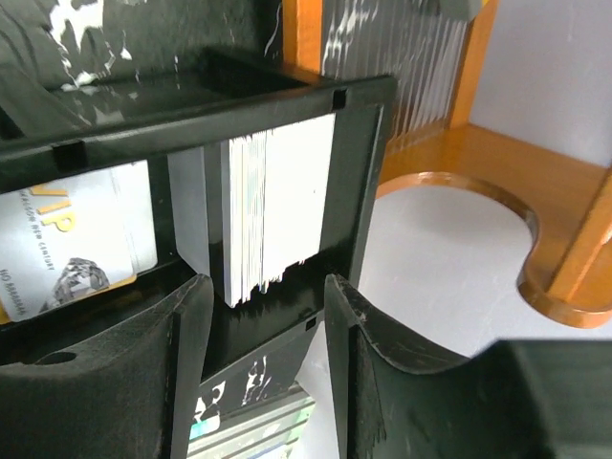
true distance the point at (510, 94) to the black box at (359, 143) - 7.8 inches
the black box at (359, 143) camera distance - 7.2 inches
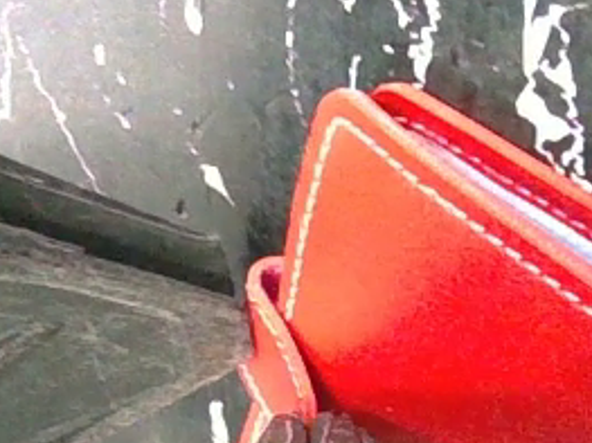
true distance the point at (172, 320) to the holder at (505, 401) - 2.3 inches
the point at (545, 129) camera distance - 5.2 inches
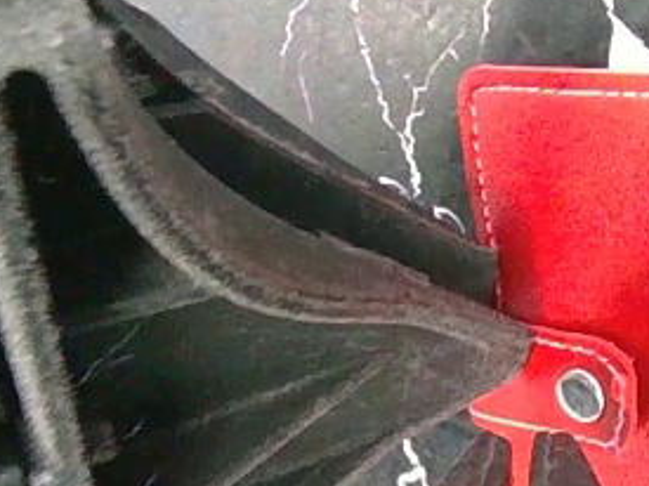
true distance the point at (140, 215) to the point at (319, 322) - 1.5 inches
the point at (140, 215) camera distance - 3.6 inches
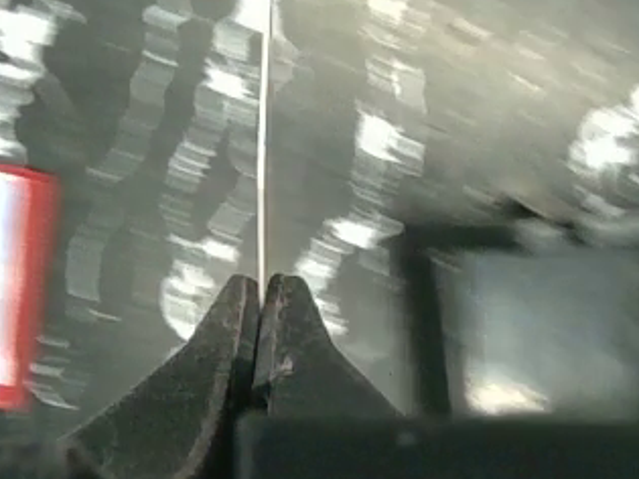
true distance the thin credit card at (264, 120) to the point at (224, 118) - 0.7 inches
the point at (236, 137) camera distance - 14.1 inches
